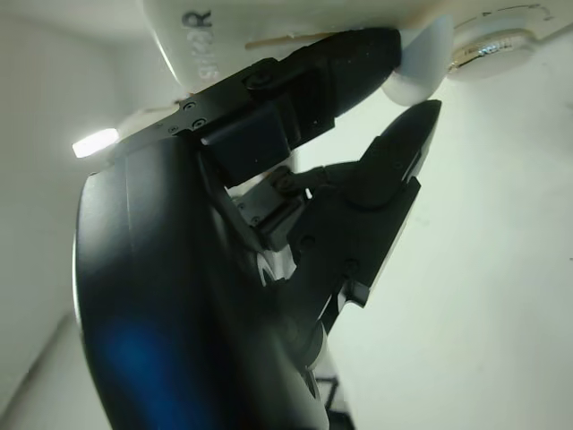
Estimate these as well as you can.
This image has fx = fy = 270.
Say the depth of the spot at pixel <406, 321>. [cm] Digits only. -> 22.8
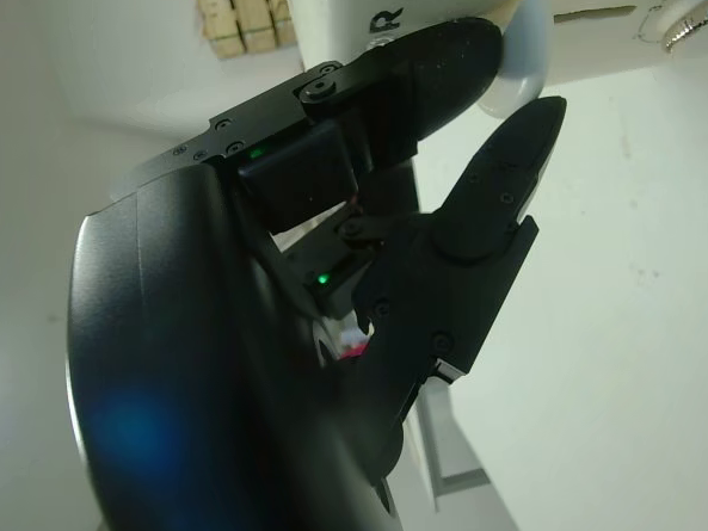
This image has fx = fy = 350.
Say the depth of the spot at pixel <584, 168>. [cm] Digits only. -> 23.8
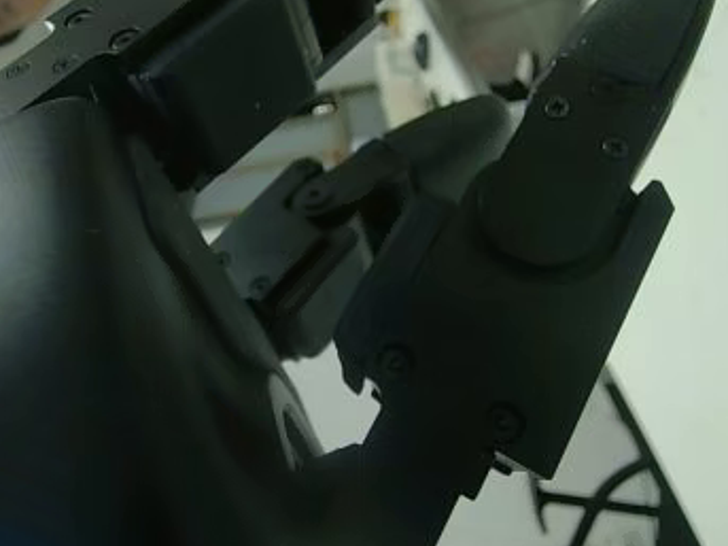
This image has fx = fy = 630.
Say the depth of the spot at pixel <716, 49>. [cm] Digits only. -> 41.6
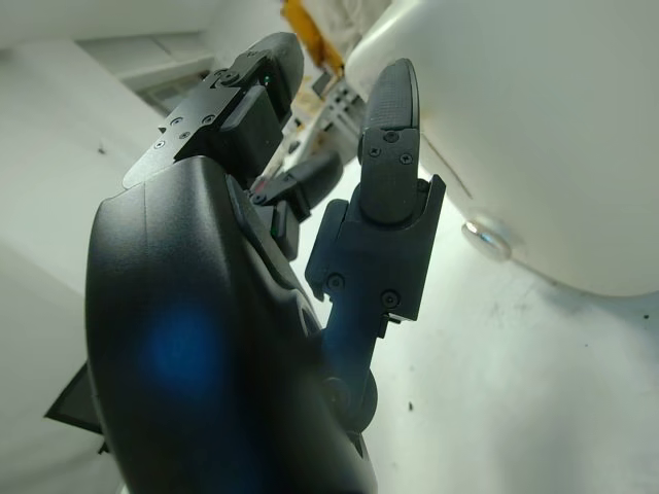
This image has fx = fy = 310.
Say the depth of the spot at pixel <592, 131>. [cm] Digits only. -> 9.5
